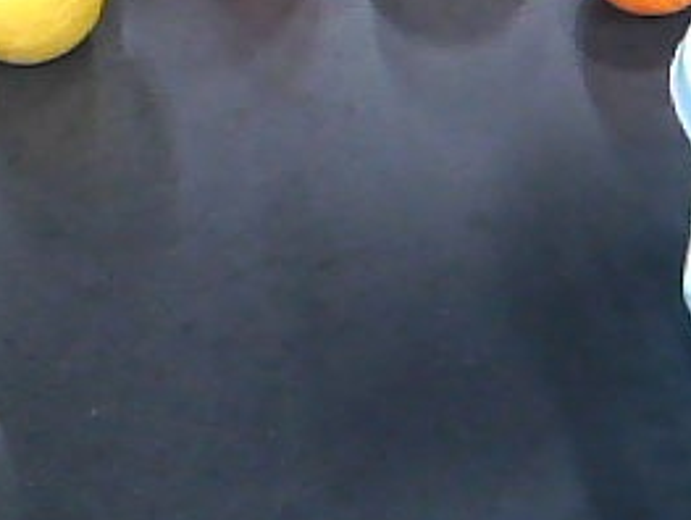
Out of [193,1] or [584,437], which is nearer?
[584,437]

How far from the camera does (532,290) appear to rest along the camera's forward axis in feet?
1.81

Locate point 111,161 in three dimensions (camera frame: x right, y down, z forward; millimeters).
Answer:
(-108, -46, 605)

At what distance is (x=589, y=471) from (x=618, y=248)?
109 mm

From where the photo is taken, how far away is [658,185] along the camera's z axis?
583 mm

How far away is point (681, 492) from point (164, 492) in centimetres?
19.7

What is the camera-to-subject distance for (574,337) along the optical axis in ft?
1.77

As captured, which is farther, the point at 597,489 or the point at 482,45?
the point at 482,45

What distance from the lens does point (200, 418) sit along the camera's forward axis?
0.52 meters

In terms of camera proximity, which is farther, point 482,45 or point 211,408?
point 482,45

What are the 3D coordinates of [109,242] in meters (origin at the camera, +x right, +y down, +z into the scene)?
(-0.103, -0.008, 0.577)

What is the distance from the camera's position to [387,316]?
1.797 ft

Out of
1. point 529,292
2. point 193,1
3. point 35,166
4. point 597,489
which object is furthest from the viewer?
point 193,1

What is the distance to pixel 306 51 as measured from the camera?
642 mm

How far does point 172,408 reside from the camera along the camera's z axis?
1.731ft

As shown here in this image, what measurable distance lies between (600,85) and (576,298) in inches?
4.96

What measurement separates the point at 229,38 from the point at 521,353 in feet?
0.76

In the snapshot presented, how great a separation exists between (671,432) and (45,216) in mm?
286

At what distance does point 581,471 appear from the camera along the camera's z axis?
503mm

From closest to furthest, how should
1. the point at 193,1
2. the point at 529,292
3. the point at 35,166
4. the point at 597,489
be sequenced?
the point at 597,489, the point at 529,292, the point at 35,166, the point at 193,1

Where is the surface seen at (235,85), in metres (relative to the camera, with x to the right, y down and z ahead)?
(-0.054, -0.085, 0.630)

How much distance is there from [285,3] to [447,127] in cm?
11.8

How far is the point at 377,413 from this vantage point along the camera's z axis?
1.711 feet
